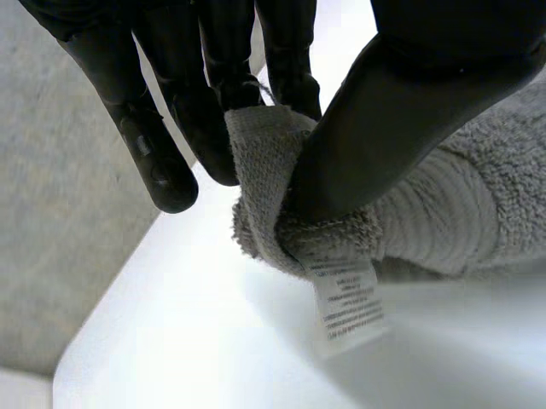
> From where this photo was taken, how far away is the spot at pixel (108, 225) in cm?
59.5cm
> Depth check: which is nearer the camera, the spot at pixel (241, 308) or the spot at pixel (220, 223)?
the spot at pixel (241, 308)
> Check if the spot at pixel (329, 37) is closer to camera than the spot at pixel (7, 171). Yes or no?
no
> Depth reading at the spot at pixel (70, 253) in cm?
56.9cm
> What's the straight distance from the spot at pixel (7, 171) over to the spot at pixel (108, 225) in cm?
16.7cm
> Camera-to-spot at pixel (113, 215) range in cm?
59.6cm
